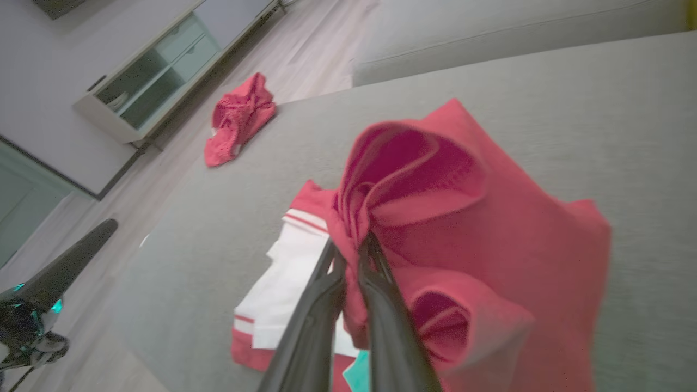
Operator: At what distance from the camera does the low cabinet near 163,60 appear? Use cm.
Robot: 185.8 centimetres
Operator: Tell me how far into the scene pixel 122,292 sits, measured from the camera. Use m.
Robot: 0.420 metres
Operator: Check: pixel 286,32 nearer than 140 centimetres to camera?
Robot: Nope
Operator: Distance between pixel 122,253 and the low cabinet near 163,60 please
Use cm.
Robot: 142.9 centimetres
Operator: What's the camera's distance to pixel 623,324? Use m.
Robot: 0.142 metres
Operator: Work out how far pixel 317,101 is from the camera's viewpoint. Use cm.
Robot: 47.0 centimetres
